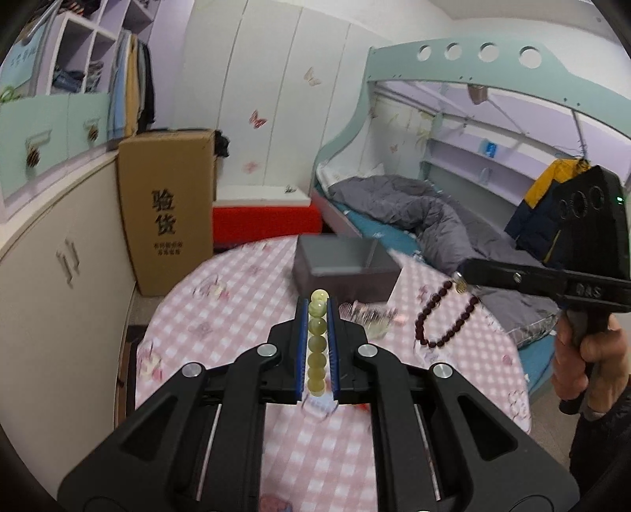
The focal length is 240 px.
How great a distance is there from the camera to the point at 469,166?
1.726 m

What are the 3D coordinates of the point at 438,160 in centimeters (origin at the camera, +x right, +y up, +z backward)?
(116.1, 79.9, -204.5)

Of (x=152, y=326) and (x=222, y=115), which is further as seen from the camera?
(x=222, y=115)

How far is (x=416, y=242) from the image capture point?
1301 mm

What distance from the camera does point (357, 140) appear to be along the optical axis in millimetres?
1857

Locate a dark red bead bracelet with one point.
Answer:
[442,319]

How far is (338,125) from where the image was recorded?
1.742m

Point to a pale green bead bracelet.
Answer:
[316, 347]

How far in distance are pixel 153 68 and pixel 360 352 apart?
1.743 metres

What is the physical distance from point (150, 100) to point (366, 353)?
5.274ft

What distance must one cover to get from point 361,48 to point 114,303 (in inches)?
89.25

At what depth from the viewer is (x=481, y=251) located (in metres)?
1.135

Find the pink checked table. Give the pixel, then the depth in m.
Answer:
[221,315], 0.289 m

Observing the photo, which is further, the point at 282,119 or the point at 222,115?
the point at 282,119

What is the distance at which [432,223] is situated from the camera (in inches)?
47.89

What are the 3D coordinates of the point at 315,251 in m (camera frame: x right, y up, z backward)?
(-0.003, -0.011, -0.352)

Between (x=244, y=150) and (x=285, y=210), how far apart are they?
1.780ft

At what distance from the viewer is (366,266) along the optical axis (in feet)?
1.165

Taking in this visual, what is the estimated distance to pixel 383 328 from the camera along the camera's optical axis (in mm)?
320
